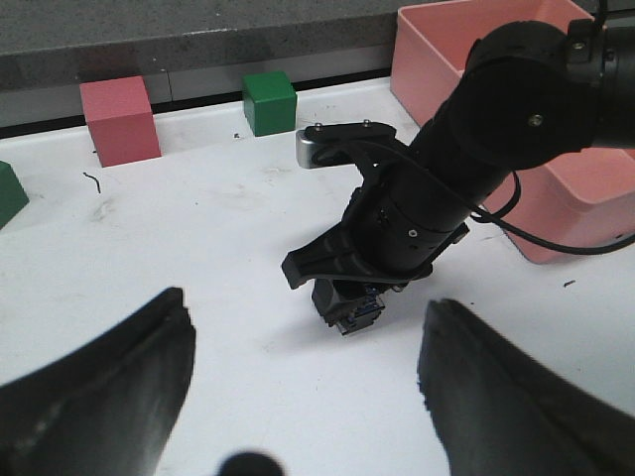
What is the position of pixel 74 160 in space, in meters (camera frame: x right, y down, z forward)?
(-0.247, -0.057, 0.498)

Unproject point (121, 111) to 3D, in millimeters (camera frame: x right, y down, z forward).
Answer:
(-185, -98, 461)

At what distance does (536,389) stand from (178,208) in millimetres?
434

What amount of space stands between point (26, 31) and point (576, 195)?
1.697 ft

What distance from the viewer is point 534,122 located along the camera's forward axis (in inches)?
8.83

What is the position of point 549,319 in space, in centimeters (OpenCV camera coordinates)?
(20.2, 9.1, 43.0)

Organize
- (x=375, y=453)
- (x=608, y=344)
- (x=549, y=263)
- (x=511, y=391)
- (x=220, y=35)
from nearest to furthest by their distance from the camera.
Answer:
(x=511, y=391), (x=375, y=453), (x=608, y=344), (x=549, y=263), (x=220, y=35)

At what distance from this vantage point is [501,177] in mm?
268

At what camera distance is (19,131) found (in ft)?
1.695

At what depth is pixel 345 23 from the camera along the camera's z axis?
21.54 inches

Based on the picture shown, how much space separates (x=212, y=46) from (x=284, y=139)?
0.122 m

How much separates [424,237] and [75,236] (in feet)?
1.034

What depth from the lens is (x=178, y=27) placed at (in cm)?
49.9

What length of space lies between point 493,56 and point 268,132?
35.2 cm

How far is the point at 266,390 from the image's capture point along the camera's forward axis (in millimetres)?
368

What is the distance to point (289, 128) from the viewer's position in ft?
1.810

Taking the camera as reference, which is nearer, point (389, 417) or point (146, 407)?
point (146, 407)

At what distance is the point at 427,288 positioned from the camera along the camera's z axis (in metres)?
0.439

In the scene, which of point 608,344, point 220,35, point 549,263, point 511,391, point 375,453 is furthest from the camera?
point 220,35

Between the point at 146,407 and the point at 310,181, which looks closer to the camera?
the point at 146,407

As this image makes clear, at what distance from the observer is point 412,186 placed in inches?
11.11

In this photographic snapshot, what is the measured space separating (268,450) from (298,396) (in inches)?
1.69

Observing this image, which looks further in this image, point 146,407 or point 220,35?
point 220,35
